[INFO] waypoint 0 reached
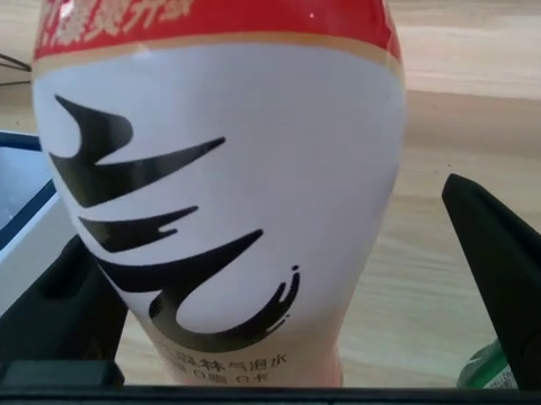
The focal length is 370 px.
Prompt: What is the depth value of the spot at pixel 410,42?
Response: 42 centimetres.

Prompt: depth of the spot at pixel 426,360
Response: 19 centimetres.

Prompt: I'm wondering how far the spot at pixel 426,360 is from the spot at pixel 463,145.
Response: 24 centimetres.

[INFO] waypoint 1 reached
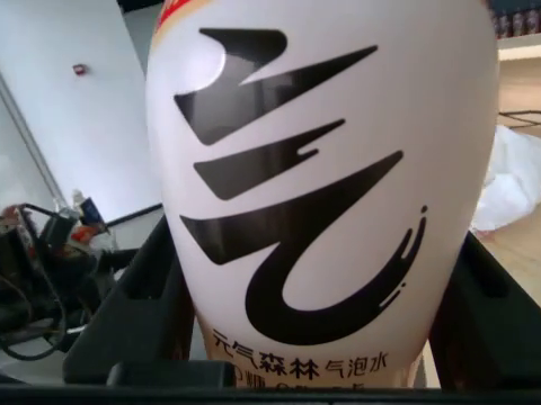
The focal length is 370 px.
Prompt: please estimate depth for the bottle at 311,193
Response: 6 centimetres.

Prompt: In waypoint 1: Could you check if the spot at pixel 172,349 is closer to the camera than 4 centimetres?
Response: No.

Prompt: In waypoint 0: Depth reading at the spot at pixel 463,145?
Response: 35 centimetres.

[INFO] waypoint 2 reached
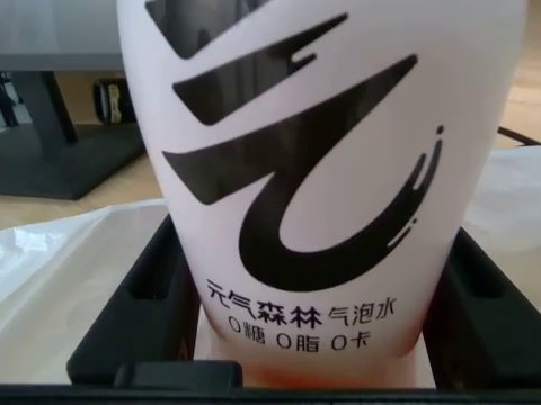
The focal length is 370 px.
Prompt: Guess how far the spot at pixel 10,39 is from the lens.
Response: 36 centimetres.

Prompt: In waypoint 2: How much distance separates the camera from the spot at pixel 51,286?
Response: 12 centimetres.

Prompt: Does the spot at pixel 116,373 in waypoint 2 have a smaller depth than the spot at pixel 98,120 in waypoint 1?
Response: Yes.

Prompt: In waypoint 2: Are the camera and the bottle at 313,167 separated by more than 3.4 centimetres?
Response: Yes.

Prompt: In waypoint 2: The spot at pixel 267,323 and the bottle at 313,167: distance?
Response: 3 centimetres.

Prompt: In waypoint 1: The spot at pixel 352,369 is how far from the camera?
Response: 8 centimetres.

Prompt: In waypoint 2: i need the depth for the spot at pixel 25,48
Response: 36 centimetres.

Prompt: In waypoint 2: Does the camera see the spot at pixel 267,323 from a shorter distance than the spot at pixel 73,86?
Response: Yes.

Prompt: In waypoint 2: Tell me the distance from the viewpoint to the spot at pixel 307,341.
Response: 7 centimetres.

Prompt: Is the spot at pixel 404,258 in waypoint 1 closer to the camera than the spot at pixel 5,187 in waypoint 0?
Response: Yes.

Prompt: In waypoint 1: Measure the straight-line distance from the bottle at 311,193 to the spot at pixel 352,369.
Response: 4 centimetres.

